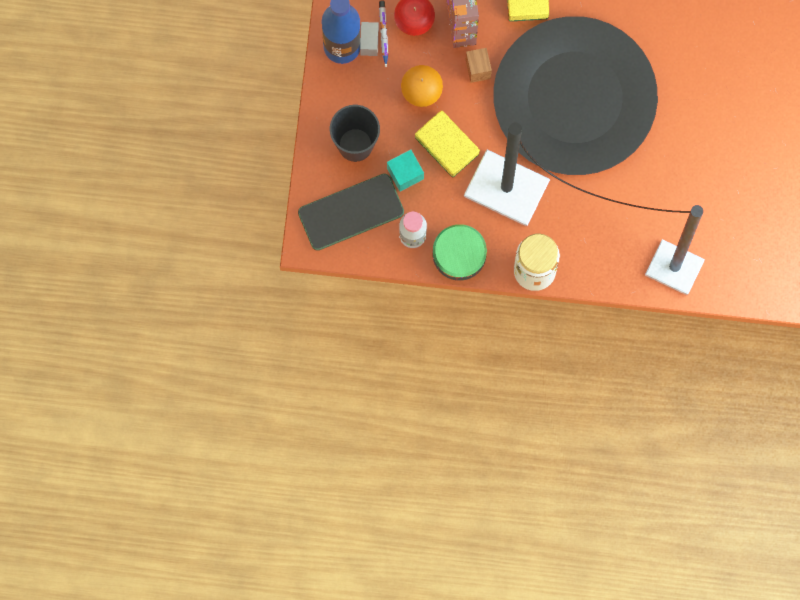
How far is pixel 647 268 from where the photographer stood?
5.202 m

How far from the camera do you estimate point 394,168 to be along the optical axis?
17.025ft

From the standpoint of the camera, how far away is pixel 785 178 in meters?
5.232

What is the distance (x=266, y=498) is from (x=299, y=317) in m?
0.327

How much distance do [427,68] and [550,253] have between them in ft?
1.238

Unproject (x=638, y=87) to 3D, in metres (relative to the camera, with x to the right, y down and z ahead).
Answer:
(0.380, -0.338, 5.250)

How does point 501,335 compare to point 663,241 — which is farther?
point 501,335

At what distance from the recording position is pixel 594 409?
19.016 ft

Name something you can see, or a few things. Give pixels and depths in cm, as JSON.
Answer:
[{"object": "can", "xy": [459, 252], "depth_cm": 517.1}, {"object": "phone", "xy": [350, 212], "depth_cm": 521.1}]

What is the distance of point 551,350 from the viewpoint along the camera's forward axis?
5817 millimetres

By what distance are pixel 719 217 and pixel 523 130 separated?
13.37 inches

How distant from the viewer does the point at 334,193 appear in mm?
5218

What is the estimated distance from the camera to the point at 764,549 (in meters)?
5.747

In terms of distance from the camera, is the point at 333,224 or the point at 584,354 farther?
the point at 584,354

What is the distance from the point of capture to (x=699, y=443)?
5784 mm

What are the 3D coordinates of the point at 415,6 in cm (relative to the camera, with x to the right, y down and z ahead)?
(2.5, -46.5, 522.5)

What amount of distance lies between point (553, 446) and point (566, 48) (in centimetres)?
83.6

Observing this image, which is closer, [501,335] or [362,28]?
[362,28]
